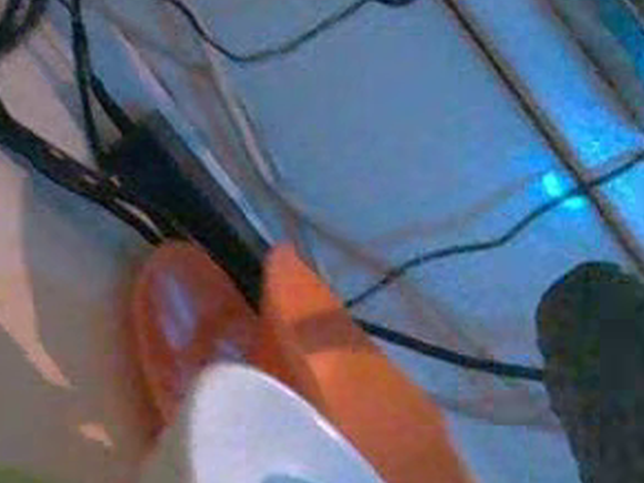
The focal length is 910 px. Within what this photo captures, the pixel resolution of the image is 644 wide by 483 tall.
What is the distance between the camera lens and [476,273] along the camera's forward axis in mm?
540

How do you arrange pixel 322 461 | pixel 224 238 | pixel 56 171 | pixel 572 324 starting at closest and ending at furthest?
pixel 572 324 → pixel 322 461 → pixel 56 171 → pixel 224 238

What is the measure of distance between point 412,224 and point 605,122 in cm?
11.6

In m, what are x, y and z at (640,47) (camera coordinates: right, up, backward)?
(0.158, 0.097, -0.477)

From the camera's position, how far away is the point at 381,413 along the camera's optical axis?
1.525 feet

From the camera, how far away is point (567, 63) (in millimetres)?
510

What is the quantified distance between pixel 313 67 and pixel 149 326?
227 mm

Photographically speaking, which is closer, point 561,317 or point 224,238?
point 561,317

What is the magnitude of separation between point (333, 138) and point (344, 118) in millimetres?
13

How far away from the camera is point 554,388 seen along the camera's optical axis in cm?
10.0

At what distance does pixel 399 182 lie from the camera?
53.3cm

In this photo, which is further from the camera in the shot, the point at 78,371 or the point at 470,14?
the point at 470,14

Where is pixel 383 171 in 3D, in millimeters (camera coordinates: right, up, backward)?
(35, 40, -533)

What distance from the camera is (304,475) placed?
10.36 inches

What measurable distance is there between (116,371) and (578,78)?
311 mm

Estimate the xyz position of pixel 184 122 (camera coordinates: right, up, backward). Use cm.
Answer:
(-8.1, 7.0, -52.6)

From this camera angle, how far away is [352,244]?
21.05 inches

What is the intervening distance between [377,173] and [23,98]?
210mm

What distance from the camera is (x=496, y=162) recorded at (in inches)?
20.80

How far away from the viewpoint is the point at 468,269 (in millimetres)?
539

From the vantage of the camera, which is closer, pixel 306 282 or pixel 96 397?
pixel 96 397

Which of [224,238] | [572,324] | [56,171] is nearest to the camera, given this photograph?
[572,324]
